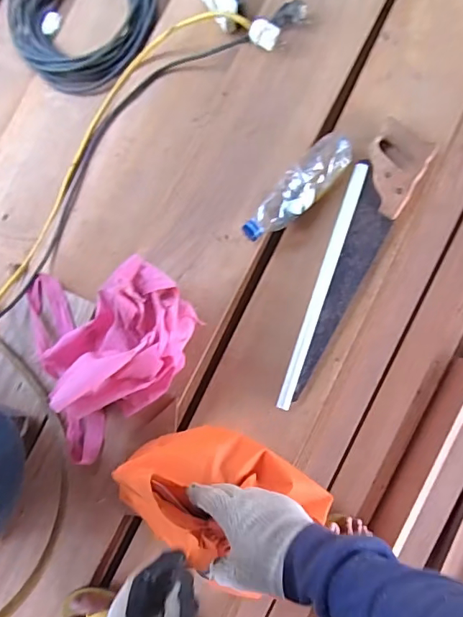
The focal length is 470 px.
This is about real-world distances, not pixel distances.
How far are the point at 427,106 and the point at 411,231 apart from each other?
21.6cm

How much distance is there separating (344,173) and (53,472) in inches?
28.01

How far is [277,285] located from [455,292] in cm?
48.2

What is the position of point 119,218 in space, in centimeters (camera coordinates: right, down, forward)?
(-20.0, -15.6, 87.9)

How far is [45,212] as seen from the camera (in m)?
0.931

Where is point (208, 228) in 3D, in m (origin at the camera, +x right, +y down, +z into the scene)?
(-0.039, -0.133, 0.843)

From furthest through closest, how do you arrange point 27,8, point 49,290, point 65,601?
point 27,8 → point 49,290 → point 65,601

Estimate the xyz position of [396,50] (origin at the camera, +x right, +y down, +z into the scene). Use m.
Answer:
(0.293, -0.450, 0.900)

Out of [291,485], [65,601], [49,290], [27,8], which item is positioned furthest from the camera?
[27,8]

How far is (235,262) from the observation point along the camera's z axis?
824 mm

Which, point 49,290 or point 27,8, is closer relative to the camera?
point 49,290

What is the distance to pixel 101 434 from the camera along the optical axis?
0.776 meters

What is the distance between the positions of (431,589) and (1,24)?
1.201 meters

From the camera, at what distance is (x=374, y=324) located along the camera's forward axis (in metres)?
1.020

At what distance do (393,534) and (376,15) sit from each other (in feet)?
3.291

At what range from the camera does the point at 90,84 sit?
97.2 centimetres

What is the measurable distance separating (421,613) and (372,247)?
0.583 meters

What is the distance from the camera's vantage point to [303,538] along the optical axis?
1.451ft

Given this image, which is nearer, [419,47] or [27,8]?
[419,47]

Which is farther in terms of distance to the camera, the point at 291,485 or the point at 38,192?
the point at 38,192

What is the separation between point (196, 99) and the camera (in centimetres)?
89.9

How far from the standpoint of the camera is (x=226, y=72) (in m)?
0.895

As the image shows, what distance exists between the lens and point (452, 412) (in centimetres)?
100.5
